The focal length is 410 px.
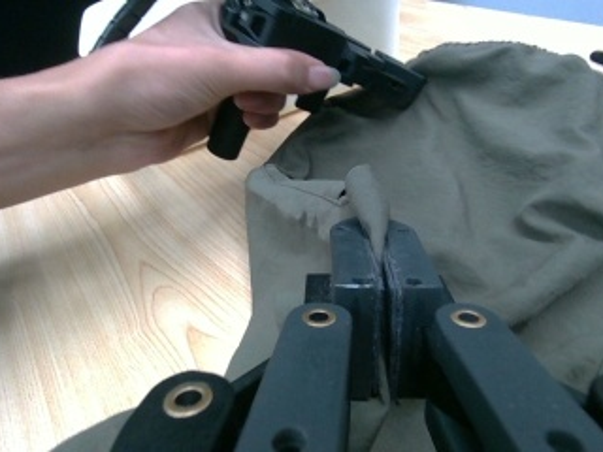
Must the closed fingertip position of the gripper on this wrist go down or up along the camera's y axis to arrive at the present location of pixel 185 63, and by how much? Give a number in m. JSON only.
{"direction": "up", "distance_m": 0.089}

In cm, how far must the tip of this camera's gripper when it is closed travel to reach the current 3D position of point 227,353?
13.5

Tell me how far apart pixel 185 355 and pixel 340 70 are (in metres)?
0.18

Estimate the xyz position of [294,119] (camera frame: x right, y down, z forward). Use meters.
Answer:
(-0.005, -0.097, 0.376)

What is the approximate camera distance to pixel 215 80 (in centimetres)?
21.7

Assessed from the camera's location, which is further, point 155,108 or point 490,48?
point 490,48

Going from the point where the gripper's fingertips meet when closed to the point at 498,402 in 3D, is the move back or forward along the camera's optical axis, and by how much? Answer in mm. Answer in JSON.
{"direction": "back", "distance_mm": 62}

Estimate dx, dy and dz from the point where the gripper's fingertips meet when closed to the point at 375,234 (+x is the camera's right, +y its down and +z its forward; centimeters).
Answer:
(0.1, -0.4, -1.2)

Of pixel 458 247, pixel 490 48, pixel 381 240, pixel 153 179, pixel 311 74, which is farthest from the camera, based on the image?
pixel 153 179

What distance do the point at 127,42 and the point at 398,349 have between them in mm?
211

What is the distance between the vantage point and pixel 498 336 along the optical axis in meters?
0.06

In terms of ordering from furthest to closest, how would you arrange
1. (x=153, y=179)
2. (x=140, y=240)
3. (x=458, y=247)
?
1. (x=153, y=179)
2. (x=140, y=240)
3. (x=458, y=247)

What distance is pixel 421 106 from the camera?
0.28m

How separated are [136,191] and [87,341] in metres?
0.14

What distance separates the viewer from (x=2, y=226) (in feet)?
1.15

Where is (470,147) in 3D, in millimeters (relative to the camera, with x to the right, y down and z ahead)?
(102, -47, 240)

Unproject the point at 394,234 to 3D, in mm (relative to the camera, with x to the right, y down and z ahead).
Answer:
(24, 2, 102)

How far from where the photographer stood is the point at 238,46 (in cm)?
22.1

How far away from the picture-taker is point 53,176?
23.8 centimetres

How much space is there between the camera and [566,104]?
0.23 m

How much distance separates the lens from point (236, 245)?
275mm

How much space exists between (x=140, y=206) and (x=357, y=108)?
0.602 ft

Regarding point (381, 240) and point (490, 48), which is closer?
point (381, 240)

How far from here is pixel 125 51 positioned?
0.693 feet

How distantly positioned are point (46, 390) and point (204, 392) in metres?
0.22

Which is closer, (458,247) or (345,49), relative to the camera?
(458,247)

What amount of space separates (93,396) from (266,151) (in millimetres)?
214
